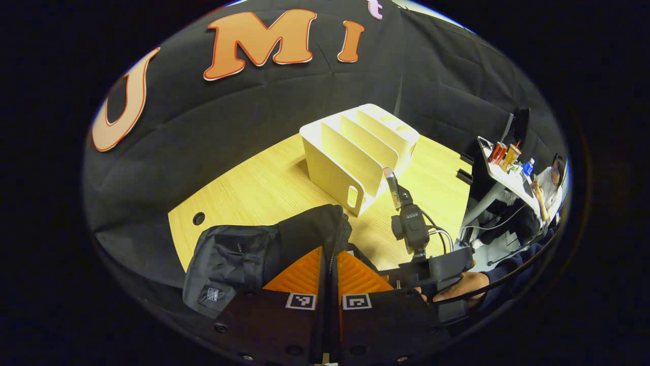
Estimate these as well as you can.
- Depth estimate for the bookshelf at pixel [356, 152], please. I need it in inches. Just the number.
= 16.6
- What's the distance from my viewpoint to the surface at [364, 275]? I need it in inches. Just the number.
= 3.6
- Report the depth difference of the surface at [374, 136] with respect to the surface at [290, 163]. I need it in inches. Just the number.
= -5.8
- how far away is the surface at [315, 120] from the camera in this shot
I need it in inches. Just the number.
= 28.1
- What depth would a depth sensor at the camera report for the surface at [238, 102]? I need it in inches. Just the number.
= 16.0
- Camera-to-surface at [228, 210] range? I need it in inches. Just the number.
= 18.1
